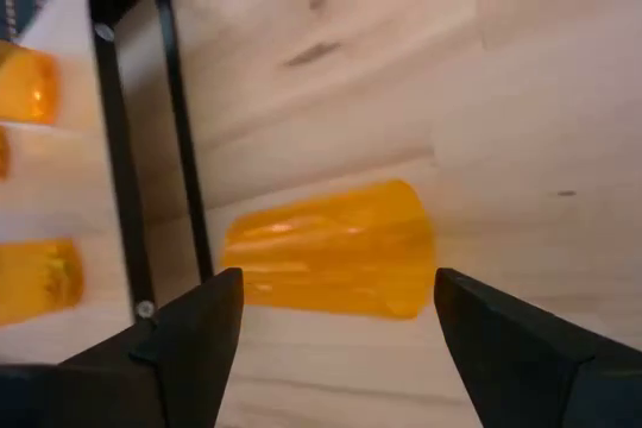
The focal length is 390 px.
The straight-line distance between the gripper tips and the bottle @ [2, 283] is 0.170 meters.
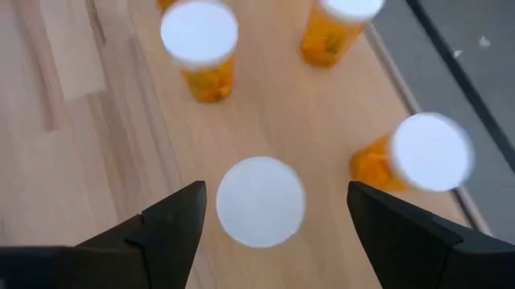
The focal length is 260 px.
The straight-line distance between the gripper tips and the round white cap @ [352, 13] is 0.130 meters.
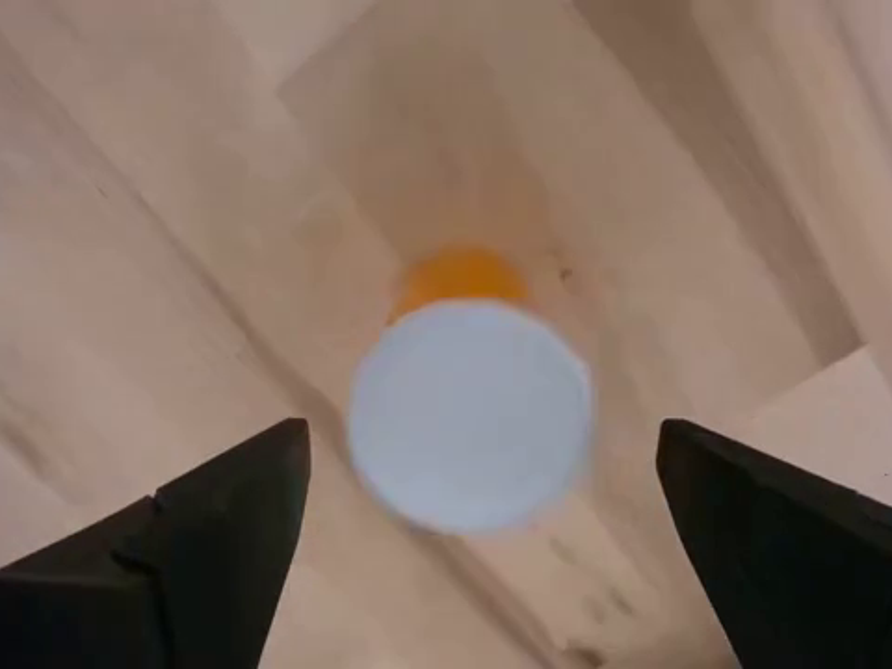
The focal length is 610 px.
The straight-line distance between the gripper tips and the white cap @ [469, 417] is 0.008 meters.
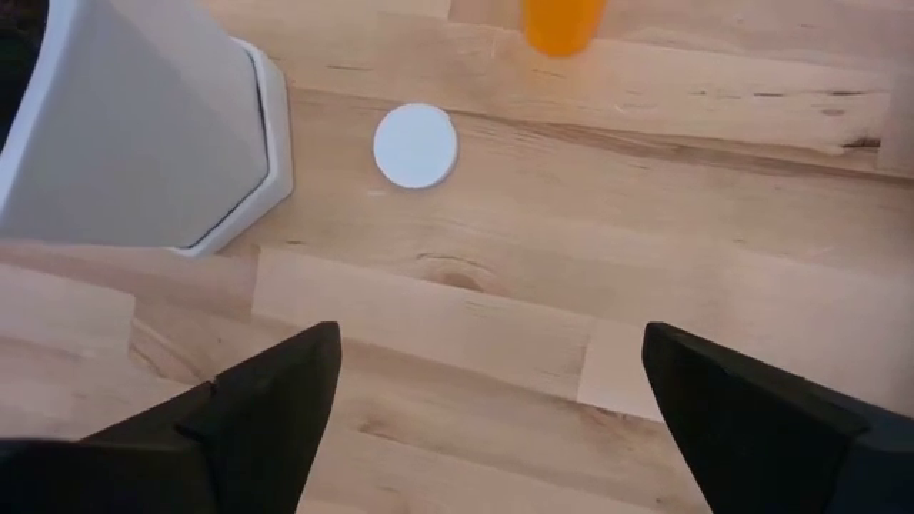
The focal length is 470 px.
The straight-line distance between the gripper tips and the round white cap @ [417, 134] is 0.166 meters.
